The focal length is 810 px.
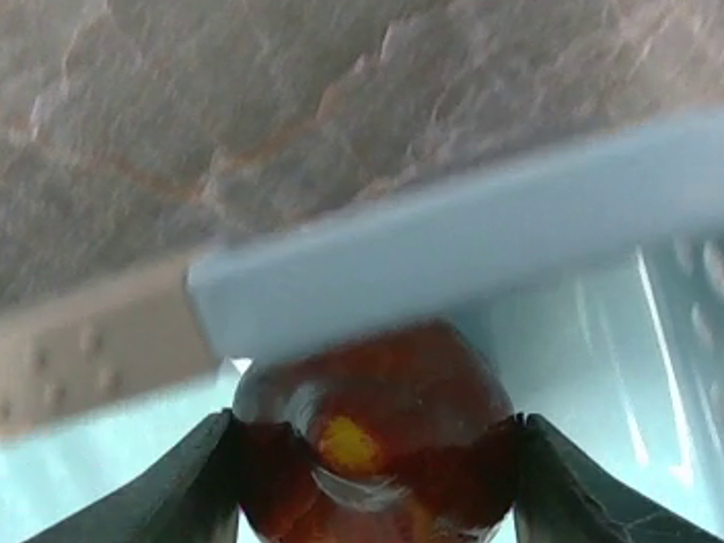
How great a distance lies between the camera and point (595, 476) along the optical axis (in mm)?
107

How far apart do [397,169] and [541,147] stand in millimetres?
27

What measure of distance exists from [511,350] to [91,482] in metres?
0.10

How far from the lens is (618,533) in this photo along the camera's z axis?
0.283ft

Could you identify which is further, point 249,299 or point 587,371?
point 587,371

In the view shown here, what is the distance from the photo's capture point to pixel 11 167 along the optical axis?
0.534 feet

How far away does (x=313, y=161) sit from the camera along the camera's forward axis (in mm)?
156

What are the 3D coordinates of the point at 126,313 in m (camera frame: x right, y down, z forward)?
(-0.025, 0.005, 0.087)

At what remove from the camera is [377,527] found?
4.76 inches

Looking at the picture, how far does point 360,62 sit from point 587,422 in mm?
85

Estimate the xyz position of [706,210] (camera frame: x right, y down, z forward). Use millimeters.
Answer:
(35, -6, 80)

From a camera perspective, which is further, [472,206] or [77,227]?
[77,227]

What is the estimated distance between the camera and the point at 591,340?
0.16 meters

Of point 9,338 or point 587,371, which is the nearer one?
point 9,338

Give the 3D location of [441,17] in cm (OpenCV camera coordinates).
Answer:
(1.4, -4.5, 14.8)

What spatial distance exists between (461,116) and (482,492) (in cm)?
6.9

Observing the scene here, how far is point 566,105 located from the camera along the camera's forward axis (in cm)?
14.9

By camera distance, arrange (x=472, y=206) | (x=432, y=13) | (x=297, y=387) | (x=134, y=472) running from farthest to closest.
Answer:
(x=134, y=472), (x=432, y=13), (x=297, y=387), (x=472, y=206)

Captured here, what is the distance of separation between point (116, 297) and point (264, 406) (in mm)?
47

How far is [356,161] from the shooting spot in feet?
0.51

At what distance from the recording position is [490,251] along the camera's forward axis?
0.08m

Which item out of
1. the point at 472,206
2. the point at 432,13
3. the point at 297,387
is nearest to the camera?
the point at 472,206

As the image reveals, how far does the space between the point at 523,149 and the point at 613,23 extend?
0.03m
